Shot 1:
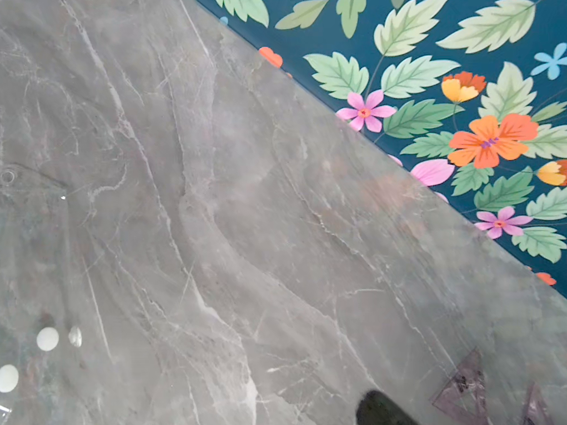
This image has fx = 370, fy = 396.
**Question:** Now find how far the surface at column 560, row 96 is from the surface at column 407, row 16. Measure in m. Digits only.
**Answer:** 0.171

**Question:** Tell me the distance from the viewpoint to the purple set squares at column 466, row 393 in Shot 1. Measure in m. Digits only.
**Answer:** 0.434

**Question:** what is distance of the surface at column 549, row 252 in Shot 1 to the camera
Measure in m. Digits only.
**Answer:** 0.627

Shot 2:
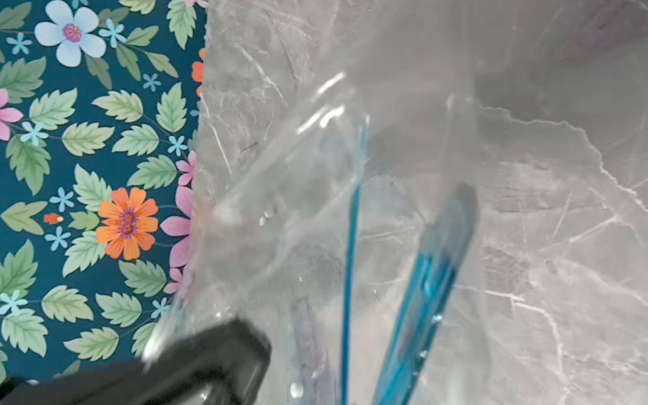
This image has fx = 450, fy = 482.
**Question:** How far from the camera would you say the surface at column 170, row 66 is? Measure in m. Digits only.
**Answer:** 0.761

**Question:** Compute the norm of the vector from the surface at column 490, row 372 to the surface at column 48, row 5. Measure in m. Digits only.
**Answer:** 0.721

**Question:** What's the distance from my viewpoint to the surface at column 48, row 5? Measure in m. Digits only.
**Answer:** 0.650

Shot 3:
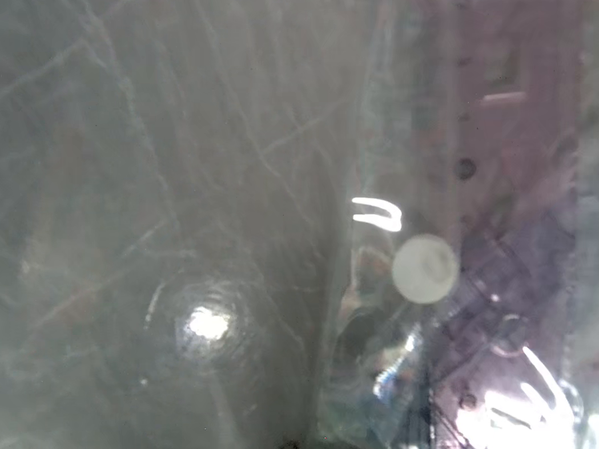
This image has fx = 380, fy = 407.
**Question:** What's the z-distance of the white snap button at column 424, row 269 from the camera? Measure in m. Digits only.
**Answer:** 0.081

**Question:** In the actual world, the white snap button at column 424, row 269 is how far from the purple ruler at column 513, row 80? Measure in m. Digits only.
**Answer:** 0.040

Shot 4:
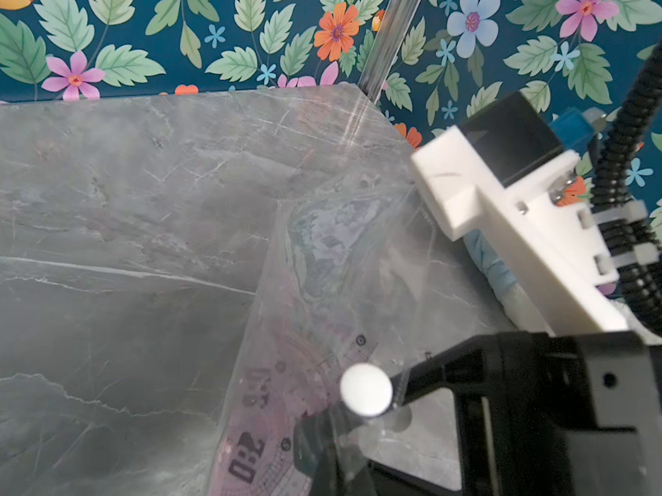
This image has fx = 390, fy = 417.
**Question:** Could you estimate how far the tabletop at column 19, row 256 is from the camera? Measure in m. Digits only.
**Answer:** 0.327

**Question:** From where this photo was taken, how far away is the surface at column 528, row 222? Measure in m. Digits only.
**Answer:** 0.121

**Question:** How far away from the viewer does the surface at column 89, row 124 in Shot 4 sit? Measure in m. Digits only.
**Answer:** 0.435

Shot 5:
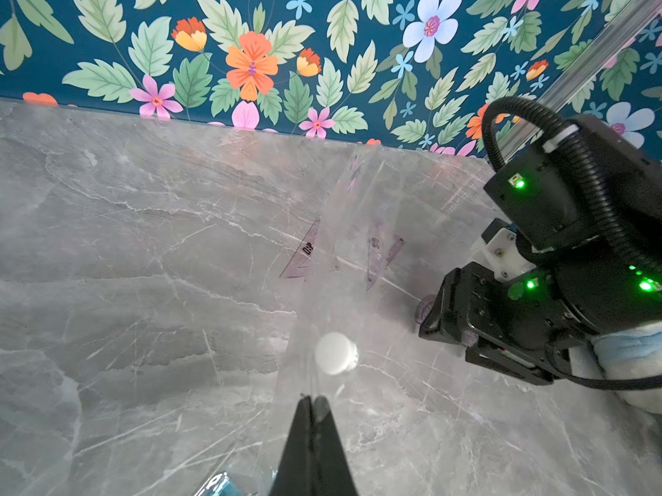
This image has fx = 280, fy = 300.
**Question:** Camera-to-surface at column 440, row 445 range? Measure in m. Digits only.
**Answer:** 0.286

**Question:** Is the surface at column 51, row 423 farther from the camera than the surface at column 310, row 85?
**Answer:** no

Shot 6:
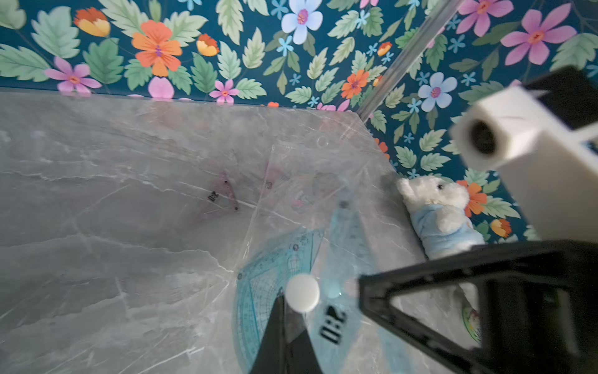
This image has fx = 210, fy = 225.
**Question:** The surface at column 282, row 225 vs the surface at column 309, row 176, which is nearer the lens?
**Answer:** surface at column 282, row 225

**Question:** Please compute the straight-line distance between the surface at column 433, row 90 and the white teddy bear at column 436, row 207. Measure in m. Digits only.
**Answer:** 0.322

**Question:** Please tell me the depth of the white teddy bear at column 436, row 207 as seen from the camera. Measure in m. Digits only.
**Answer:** 0.410

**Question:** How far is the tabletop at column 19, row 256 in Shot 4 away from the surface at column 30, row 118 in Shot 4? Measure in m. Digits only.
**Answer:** 0.168

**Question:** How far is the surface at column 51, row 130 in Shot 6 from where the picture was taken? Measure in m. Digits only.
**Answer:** 0.293

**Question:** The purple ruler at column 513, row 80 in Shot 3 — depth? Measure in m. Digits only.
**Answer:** 0.074

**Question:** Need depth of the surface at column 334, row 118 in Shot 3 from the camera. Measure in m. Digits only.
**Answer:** 0.080

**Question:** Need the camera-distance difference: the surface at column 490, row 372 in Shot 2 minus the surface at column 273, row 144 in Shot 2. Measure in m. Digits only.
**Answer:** -0.234

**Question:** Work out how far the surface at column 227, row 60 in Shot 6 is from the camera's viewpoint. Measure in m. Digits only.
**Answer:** 0.417

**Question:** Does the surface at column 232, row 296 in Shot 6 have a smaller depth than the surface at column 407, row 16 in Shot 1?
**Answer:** yes

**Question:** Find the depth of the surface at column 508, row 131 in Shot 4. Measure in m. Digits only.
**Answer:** 0.129

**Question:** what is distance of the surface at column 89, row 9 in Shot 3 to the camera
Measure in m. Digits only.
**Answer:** 0.084

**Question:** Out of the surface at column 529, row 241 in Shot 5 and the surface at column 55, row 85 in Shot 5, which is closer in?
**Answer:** surface at column 529, row 241 in Shot 5

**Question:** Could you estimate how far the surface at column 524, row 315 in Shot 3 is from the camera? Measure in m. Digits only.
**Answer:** 0.080

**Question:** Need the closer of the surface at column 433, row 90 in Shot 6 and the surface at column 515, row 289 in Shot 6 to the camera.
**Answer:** surface at column 515, row 289 in Shot 6

